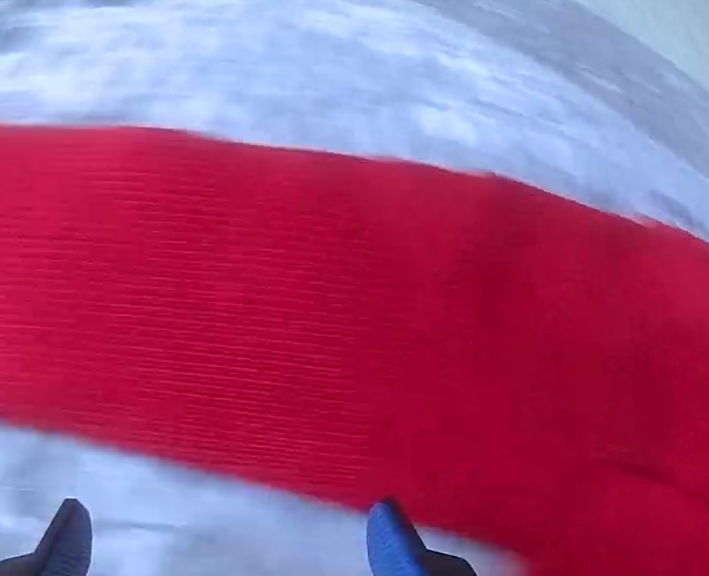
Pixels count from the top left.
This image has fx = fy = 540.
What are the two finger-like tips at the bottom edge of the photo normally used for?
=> They are gripper fingers, used for grasping and holding objects.
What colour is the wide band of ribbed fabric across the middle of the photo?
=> Bright red
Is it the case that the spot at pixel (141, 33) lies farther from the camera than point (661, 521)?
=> yes
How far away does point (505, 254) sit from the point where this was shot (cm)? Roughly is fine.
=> 20 cm
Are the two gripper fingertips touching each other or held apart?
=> They are held apart, with a wide gap between them.
